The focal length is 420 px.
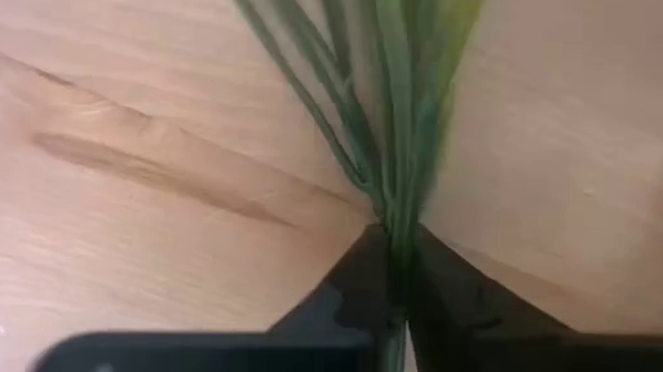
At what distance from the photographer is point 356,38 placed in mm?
98

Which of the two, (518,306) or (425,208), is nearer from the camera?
(518,306)

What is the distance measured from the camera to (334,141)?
10.3 cm

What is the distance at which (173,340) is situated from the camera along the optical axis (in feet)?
0.12

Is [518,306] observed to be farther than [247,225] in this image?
No

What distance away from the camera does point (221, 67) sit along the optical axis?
3.90 inches

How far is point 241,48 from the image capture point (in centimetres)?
9.8

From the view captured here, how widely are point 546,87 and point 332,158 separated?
0.06 m

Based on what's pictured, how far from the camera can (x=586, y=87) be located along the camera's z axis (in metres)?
0.10

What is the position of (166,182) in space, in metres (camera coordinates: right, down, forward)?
(-0.040, -0.001, 0.105)

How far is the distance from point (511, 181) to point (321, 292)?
0.06 meters

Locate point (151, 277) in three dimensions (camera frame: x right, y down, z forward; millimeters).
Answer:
(-46, 23, 111)

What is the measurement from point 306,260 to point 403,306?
0.091ft

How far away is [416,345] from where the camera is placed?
0.09 metres

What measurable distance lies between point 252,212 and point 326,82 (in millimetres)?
37

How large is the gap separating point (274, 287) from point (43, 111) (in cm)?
7.0

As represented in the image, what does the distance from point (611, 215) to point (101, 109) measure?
0.13 meters

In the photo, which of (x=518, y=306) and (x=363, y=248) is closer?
(x=518, y=306)

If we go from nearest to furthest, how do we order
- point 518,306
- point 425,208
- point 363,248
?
point 518,306 → point 363,248 → point 425,208

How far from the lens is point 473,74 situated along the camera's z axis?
99 mm

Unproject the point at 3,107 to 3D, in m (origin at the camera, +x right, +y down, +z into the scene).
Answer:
(-0.077, -0.018, 0.102)

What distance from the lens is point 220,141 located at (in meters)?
0.10

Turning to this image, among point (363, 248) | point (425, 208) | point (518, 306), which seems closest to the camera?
point (518, 306)
